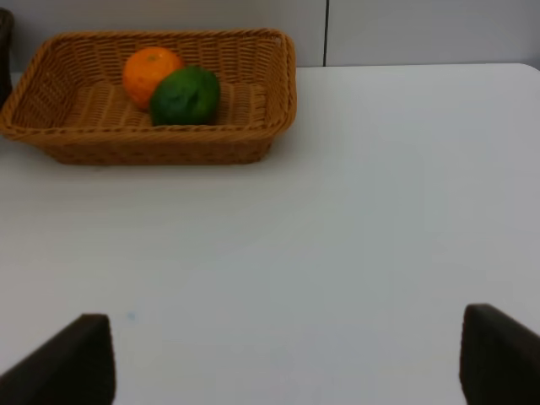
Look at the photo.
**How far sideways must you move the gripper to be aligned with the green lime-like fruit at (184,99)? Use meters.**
left by 0.079 m

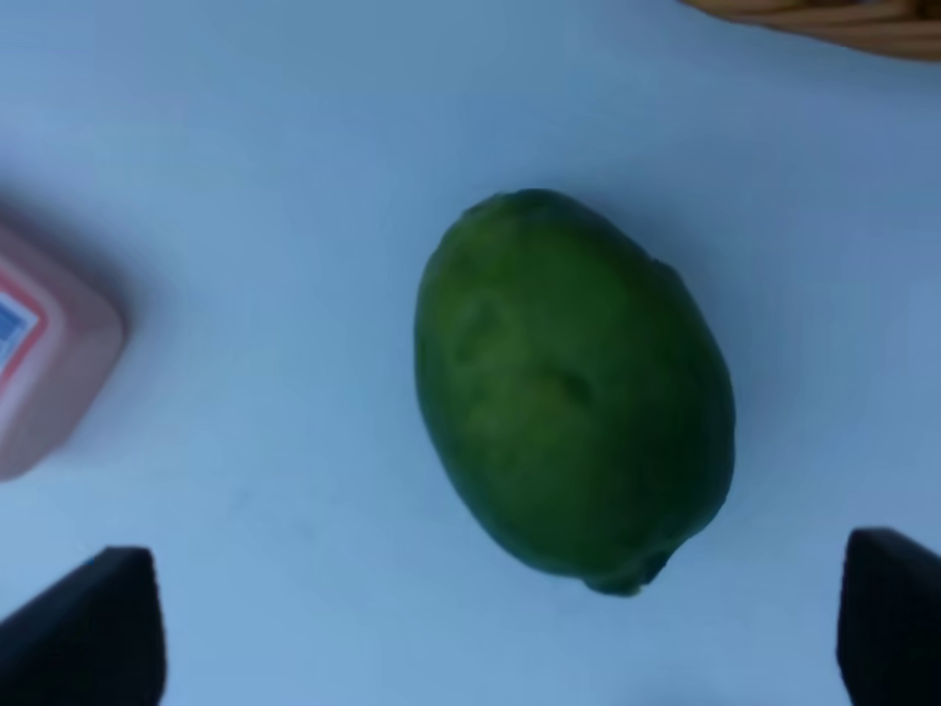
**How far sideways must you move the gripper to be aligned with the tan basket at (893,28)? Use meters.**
right by 0.078 m

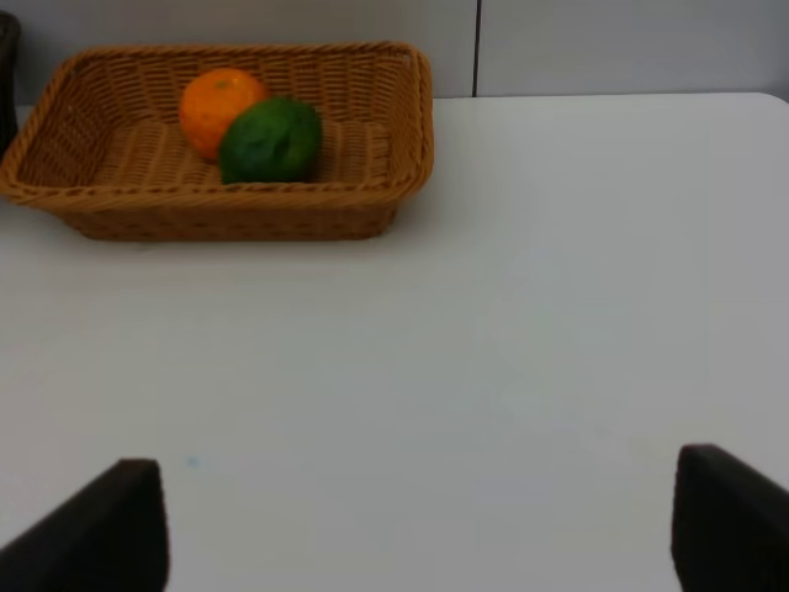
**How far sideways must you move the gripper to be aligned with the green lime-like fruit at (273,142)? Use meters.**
left by 0.076 m

